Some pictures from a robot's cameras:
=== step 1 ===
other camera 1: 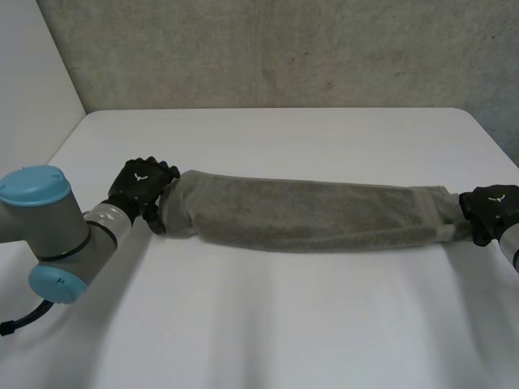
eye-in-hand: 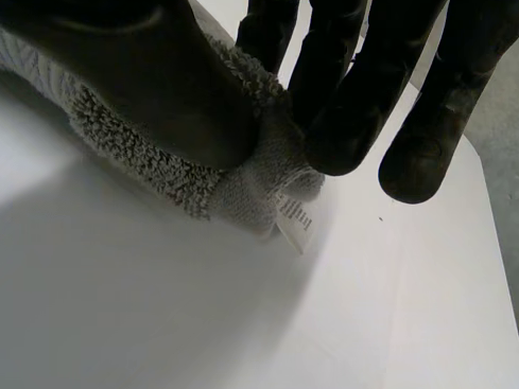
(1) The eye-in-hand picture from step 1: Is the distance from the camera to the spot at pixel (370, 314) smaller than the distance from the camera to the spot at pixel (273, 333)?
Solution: no
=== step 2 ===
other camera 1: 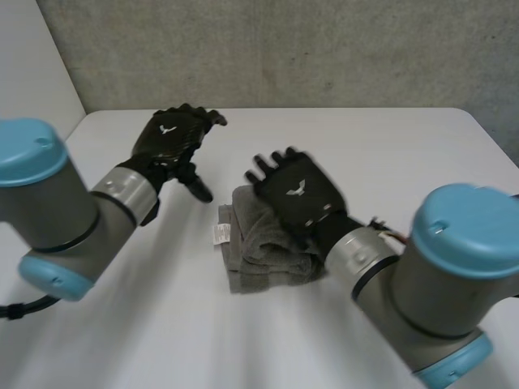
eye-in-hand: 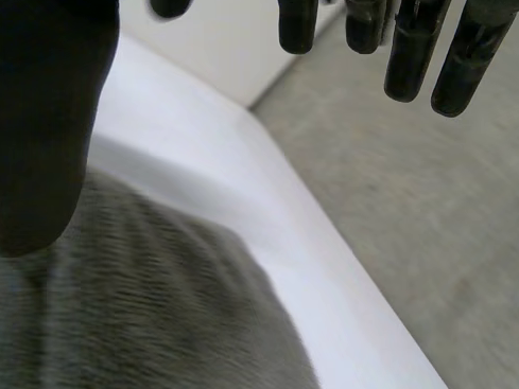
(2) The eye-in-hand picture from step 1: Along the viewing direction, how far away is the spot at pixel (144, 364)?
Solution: Somewhere near 5.1in.
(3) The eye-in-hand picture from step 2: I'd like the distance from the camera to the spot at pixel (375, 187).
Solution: The spot at pixel (375, 187) sits about 29.4in away.
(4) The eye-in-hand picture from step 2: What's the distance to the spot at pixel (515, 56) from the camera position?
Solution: Depth: 25.5in.
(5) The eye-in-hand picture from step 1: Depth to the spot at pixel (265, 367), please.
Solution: Depth: 6.0in.
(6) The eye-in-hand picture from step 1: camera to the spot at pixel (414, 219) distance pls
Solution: I'd estimate 12.1in.
